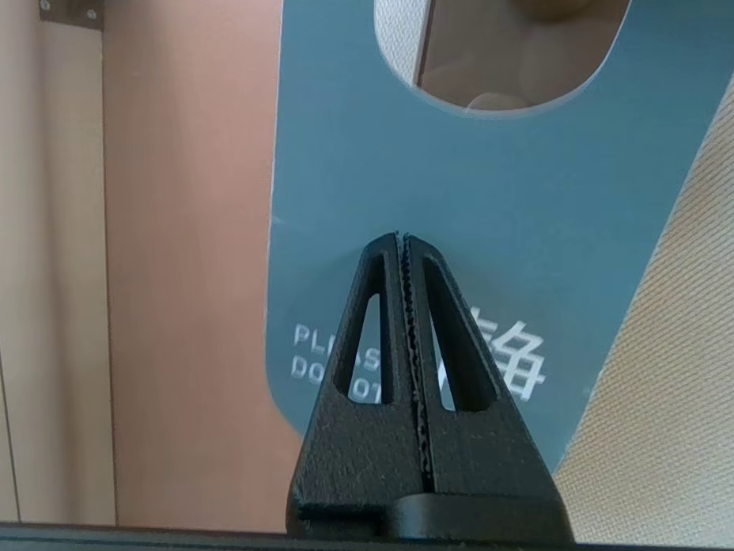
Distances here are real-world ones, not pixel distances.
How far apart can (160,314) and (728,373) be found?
42.2 centimetres

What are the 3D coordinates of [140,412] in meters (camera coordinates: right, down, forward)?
(-0.233, 0.141, 0.513)

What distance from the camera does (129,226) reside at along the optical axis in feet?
1.504

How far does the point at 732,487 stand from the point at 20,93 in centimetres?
47.5

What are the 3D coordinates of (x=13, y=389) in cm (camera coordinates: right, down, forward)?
(-30.7, 9.9, 42.8)

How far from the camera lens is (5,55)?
14.07 inches

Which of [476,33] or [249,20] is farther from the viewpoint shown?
[249,20]

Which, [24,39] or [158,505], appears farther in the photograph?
[158,505]

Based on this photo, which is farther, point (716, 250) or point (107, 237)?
point (107, 237)

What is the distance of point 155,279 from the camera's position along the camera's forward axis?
0.449 metres

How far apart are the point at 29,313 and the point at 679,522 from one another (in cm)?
46.9

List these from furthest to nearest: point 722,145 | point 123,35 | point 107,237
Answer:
1. point 107,237
2. point 123,35
3. point 722,145

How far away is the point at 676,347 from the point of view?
154 mm

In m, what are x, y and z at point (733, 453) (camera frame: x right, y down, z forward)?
(0.106, 0.052, 0.150)

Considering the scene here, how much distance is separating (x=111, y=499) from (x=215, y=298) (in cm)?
35.2

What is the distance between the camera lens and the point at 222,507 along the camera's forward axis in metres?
0.450

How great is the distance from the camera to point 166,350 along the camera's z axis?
460mm

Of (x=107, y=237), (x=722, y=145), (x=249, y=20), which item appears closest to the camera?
(x=722, y=145)

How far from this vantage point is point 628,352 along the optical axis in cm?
16.3

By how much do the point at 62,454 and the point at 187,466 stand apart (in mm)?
131

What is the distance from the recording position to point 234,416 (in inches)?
16.27

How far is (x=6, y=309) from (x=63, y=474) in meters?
0.194

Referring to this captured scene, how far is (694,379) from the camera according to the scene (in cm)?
15.3
